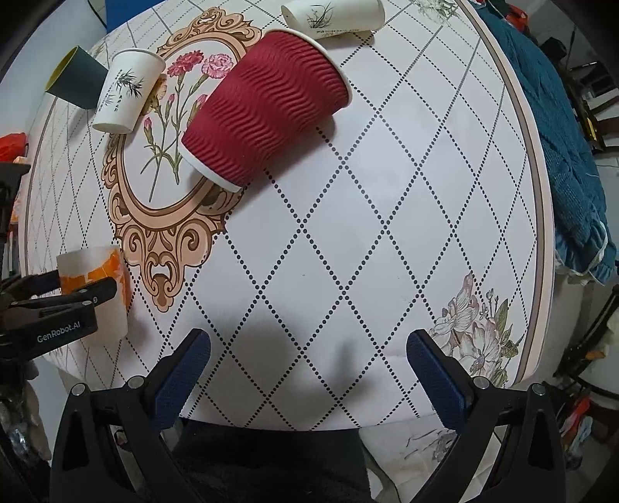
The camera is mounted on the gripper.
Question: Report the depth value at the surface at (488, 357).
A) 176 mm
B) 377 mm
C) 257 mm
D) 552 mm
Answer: A

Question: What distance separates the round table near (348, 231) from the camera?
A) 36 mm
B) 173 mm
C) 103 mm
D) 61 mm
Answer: B

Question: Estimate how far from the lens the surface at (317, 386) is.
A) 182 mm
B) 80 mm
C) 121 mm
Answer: A

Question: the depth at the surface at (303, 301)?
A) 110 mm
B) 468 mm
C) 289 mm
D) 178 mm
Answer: D

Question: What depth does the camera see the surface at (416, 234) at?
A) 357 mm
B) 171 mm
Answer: B

